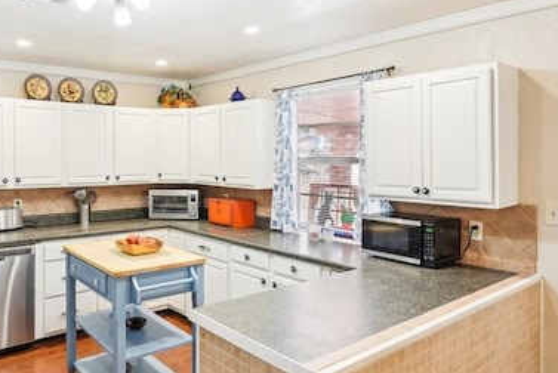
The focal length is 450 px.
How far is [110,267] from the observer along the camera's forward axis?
250 cm

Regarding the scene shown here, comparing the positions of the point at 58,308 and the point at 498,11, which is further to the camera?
the point at 58,308

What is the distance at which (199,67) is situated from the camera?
4287 mm

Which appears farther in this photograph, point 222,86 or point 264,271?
point 222,86

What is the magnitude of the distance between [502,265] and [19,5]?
10.3 feet

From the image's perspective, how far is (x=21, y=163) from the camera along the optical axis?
140 inches

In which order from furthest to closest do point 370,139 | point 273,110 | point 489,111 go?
1. point 273,110
2. point 370,139
3. point 489,111

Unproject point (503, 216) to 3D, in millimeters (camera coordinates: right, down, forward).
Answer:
(1257, 162, 2862)

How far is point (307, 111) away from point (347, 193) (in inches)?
31.0

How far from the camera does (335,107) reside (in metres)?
3.78

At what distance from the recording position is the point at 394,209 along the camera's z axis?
3273 millimetres

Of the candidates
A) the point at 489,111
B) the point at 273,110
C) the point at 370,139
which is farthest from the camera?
the point at 273,110

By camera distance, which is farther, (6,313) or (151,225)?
(151,225)

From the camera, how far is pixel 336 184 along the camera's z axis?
381cm

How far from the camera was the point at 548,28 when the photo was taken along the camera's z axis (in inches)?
104

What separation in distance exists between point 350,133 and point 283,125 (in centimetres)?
57

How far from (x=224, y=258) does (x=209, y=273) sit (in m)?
0.25

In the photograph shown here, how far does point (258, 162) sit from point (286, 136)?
32 cm

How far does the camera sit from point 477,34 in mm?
2873

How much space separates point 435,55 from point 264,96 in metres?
1.61

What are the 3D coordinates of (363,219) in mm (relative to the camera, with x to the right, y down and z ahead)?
(532, 211, 3136)

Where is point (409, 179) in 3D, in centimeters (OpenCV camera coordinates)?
(76, -5, 288)

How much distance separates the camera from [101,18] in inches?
105
